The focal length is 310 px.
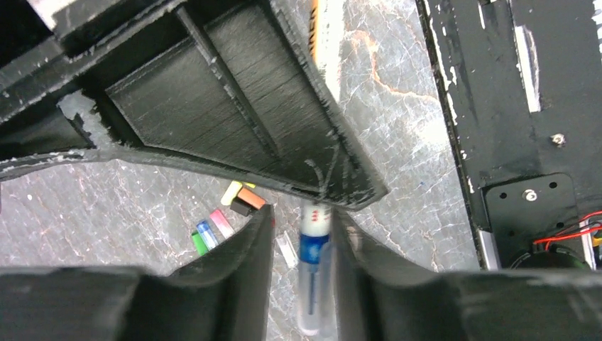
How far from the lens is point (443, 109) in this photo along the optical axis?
281 millimetres

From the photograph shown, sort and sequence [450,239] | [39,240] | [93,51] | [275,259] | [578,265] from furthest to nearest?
[39,240]
[275,259]
[450,239]
[578,265]
[93,51]

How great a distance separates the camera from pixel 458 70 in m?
0.270

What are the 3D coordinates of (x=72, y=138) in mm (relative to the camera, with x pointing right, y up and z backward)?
(-68, 9, -88)

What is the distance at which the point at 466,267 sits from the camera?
31.9cm

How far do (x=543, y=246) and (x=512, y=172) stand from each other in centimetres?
7.6

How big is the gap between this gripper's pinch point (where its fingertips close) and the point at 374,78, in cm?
18.6

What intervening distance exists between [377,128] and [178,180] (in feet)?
0.784

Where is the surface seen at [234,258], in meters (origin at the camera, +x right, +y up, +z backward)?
(-0.019, -0.024, -0.084)

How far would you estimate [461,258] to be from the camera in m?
0.318

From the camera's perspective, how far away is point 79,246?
44.2 centimetres

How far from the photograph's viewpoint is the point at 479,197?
295 mm

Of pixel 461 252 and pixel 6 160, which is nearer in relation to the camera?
pixel 6 160

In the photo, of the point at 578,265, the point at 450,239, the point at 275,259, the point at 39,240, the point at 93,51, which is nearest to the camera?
the point at 93,51

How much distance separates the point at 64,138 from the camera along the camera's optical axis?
0.292 ft

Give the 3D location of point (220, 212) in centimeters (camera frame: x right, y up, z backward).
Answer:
(-10.2, -4.9, -36.6)

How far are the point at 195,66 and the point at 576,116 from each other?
0.308 metres

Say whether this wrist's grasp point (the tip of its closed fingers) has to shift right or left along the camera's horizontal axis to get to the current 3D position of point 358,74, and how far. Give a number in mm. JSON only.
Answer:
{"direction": "right", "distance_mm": 52}

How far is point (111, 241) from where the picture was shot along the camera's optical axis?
0.424 meters

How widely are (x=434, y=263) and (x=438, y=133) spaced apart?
0.139 meters

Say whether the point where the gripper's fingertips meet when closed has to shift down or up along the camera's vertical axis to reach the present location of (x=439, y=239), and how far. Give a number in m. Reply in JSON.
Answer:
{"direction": "down", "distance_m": 0.051}

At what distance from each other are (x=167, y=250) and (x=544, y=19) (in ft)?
1.527

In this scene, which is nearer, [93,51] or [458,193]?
[93,51]

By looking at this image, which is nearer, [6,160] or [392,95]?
[6,160]

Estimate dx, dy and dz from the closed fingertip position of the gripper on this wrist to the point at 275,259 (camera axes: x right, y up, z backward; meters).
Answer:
(-0.034, -0.088, -0.221)

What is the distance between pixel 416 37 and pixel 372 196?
21.8 cm

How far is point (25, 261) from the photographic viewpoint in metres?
0.477
